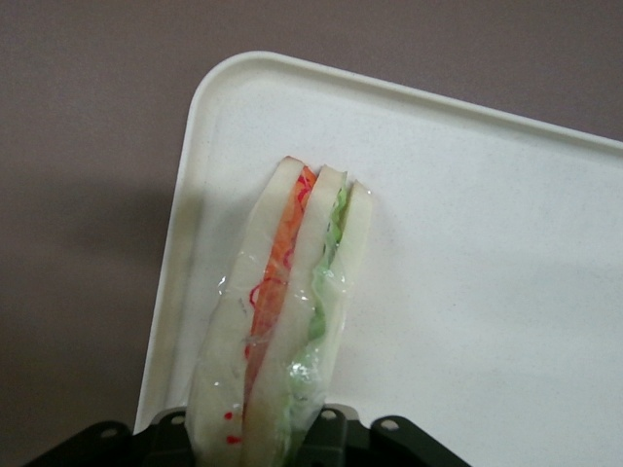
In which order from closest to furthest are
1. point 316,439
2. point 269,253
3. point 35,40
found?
1. point 316,439
2. point 269,253
3. point 35,40

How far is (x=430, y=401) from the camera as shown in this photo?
21.8 cm

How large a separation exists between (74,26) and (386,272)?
0.202 metres

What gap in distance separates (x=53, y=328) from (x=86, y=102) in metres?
0.121

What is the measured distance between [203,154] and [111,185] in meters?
0.051

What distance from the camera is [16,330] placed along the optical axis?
7.98 inches

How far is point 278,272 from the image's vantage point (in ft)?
0.439

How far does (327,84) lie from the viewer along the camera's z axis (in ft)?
0.639

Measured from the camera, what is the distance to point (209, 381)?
0.361ft

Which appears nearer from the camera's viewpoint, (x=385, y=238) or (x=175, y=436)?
(x=175, y=436)

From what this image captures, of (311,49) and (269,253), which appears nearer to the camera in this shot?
(269,253)

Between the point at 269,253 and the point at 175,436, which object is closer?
the point at 175,436

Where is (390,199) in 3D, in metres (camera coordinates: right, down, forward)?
(0.041, -0.021, 0.203)

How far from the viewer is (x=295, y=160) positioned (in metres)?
0.194

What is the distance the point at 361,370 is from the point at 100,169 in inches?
6.99

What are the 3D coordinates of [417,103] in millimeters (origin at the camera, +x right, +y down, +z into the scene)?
(54, -71, 198)

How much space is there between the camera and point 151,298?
204 mm

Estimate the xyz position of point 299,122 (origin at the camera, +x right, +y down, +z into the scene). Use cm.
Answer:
(-0.8, -6.1, 19.6)

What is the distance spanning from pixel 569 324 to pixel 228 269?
0.197 metres

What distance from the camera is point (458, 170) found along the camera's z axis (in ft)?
0.666

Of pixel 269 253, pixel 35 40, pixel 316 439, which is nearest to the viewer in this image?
pixel 316 439

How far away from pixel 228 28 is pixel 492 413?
0.848ft

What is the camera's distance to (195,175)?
194 millimetres
